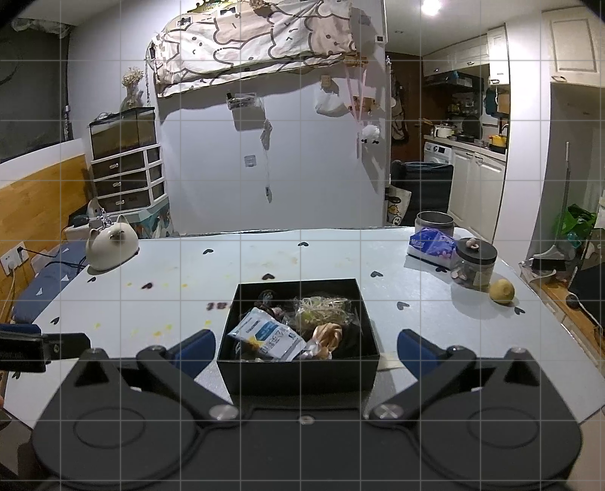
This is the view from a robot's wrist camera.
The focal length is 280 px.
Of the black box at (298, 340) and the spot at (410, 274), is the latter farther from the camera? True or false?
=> true
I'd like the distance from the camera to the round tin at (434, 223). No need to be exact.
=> 69 centimetres
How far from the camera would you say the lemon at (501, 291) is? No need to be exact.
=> 46 centimetres
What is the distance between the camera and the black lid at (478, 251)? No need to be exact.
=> 51 centimetres
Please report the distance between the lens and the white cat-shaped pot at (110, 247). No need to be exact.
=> 63 centimetres
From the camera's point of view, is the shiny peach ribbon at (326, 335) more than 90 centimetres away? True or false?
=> false
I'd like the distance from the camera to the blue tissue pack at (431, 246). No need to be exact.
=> 61 centimetres
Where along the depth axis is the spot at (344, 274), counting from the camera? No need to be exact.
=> 61 centimetres
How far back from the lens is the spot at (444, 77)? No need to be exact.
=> 228 centimetres
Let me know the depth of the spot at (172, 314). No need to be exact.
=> 49 centimetres
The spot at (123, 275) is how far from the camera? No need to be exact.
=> 62 centimetres
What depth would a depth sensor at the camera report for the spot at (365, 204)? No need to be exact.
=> 140 centimetres
